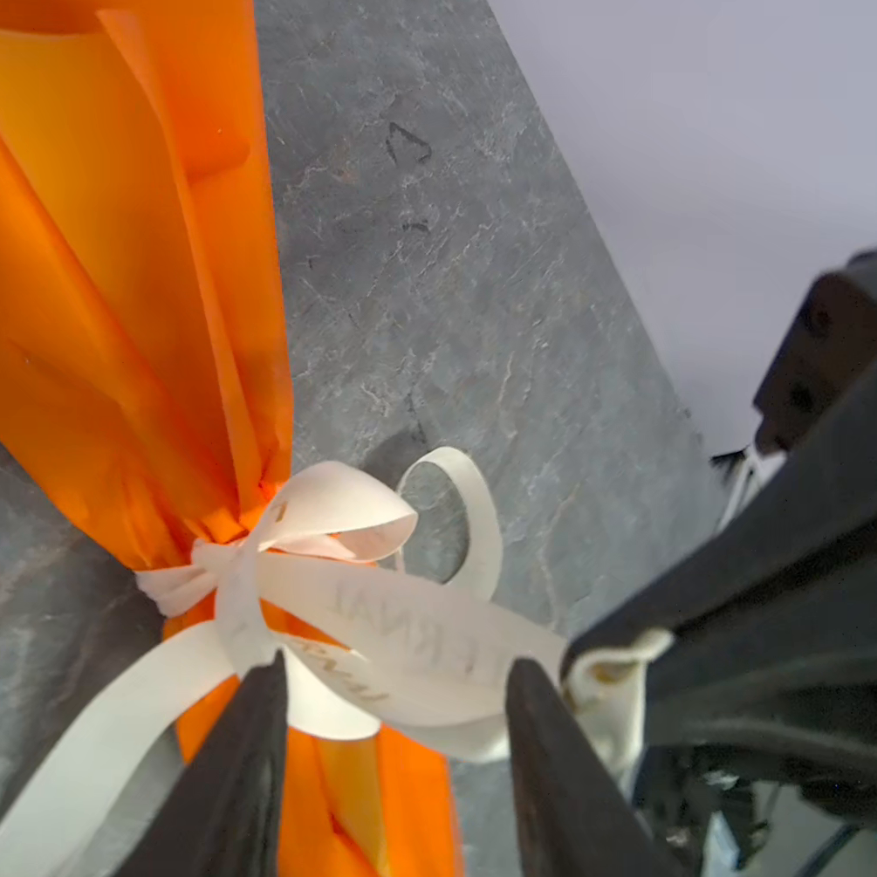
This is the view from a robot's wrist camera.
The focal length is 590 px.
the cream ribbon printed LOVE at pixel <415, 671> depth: 11.8 cm
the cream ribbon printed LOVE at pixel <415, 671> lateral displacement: Right: 0.8 cm
